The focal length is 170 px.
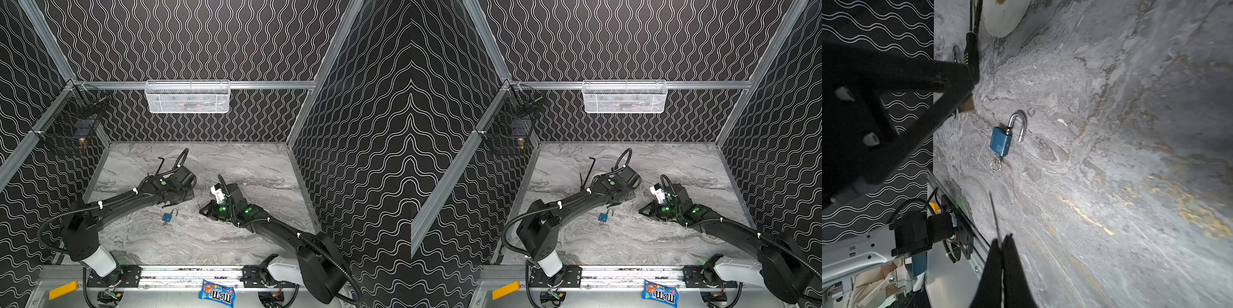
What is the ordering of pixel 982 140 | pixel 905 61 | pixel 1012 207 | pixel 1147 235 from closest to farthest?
pixel 905 61 → pixel 1147 235 → pixel 1012 207 → pixel 982 140

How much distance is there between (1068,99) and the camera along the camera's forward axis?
19.4 centimetres

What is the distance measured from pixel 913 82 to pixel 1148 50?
0.169m

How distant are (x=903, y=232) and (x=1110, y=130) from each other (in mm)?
416

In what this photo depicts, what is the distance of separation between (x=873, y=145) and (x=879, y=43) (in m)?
0.623

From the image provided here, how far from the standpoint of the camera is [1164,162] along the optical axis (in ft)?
0.474

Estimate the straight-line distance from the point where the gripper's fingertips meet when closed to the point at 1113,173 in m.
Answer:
0.122

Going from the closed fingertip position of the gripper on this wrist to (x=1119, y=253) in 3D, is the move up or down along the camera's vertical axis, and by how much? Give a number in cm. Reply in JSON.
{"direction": "down", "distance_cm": 3.6}

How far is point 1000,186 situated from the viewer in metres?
0.297

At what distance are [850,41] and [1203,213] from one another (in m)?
0.754

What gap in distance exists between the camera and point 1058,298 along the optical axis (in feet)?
0.734

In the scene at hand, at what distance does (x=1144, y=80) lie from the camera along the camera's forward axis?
148mm

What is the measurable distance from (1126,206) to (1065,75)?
13.5 cm

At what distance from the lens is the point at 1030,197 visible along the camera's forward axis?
247mm

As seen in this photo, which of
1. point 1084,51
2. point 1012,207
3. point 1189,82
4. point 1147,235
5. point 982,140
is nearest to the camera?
point 1189,82

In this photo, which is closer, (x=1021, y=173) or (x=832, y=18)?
(x=1021, y=173)

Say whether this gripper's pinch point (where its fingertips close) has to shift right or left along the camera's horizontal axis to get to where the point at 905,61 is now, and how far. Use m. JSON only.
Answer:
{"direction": "left", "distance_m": 0.048}

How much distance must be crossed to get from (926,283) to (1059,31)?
1026mm

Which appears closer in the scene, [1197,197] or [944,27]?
[1197,197]

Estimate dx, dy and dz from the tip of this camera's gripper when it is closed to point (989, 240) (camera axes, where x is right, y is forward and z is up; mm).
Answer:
(-61, 241, -111)

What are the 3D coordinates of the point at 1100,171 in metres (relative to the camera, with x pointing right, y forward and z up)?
(0.068, 0.177, -0.015)

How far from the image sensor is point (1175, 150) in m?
0.140

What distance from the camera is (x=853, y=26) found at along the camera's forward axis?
1.346 feet

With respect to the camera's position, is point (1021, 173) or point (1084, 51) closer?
point (1084, 51)

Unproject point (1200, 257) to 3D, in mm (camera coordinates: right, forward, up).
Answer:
(114, 136, -65)

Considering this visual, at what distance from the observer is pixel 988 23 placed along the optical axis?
0.271 meters

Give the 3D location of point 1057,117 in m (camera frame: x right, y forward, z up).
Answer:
(0.033, 0.206, 0.040)
